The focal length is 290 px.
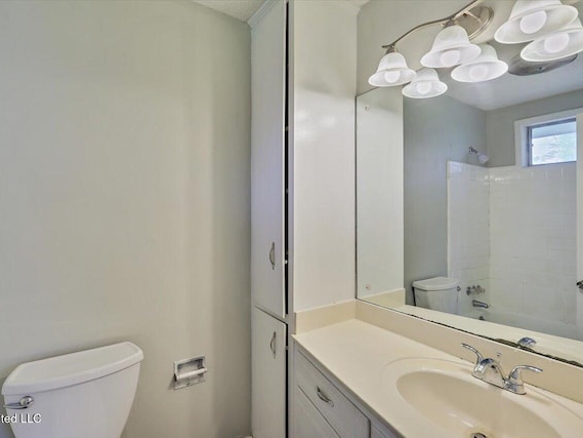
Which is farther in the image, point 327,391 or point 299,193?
point 299,193

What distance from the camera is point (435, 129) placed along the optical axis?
1.40m

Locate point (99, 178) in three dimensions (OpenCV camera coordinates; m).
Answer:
(-0.88, -0.18, 1.28)

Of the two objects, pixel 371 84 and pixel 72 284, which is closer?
pixel 72 284

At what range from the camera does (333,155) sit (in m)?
1.48

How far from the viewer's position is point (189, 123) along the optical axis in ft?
4.94

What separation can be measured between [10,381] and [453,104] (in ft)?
6.75

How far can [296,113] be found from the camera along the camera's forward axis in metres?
1.34

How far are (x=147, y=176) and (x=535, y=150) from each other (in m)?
1.62

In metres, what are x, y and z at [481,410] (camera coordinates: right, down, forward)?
(0.58, 0.59, 0.91)

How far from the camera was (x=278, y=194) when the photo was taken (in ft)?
4.58

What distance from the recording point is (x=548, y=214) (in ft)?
3.40

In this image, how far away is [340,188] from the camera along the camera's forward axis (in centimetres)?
151

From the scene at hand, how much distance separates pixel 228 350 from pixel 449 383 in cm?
112

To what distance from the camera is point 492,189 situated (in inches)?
46.8

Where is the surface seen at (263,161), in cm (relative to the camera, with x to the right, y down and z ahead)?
(-15, -31, 153)

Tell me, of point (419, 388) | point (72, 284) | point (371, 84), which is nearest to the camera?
point (419, 388)

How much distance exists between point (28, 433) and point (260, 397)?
3.28 ft

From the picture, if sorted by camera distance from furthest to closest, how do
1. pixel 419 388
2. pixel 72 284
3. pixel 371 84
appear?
pixel 371 84 → pixel 72 284 → pixel 419 388

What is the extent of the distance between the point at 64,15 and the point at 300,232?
139 centimetres

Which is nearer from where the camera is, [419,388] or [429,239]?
[419,388]

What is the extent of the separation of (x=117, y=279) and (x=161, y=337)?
0.38 metres

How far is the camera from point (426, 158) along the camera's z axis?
144 centimetres
